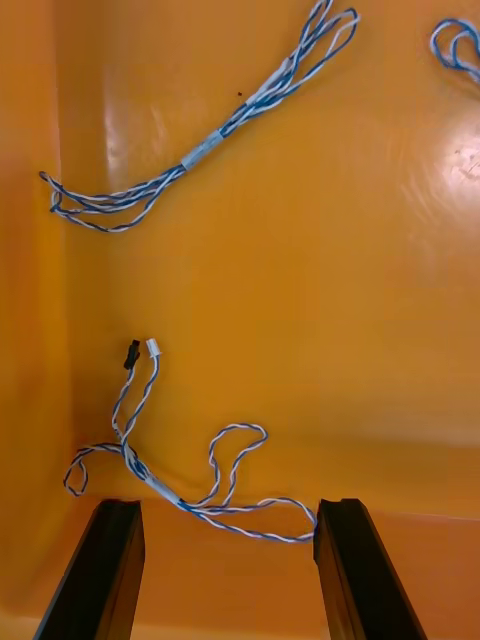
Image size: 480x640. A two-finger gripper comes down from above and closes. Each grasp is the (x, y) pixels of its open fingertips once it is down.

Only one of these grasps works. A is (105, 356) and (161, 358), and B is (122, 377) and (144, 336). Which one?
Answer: A

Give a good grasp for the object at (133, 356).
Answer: [[106, 353], [161, 363]]

